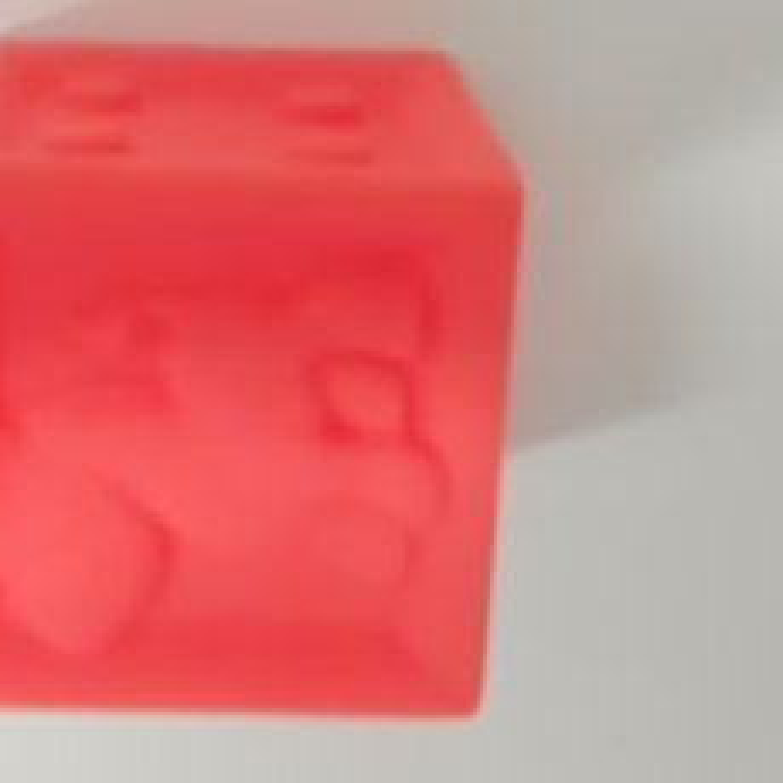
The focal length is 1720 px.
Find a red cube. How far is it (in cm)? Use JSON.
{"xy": [209, 277], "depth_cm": 15.2}
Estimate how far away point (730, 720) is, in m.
0.221
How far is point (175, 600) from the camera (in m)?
0.160
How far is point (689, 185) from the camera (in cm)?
20.1
